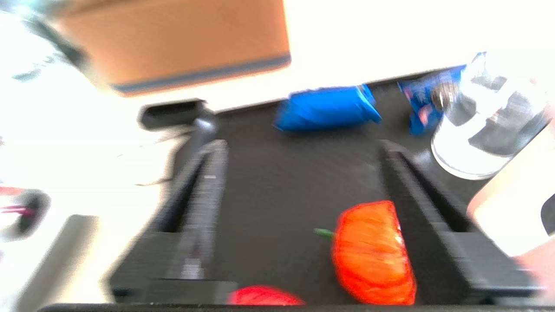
### I'd like the distance from the camera to the spot at 488,180. Roughly is fine.
29 centimetres

### Let me know the depth of the spot at 104,131. Roughly is fine.
42 centimetres

### Report the depth value at the spot at 401,47. Roughly is fine.
41 centimetres

### When you look at this photo, can you tell me which of the two, the spot at 374,169 or the spot at 421,28, is positioned farther away from the camera that took it?
The spot at 421,28

### What's the straight distance from the spot at 104,131 over to the spot at 374,169? Roughly is fine.
39 centimetres

### Give me the depth of the spot at 383,35. Roughly is fine.
43 centimetres

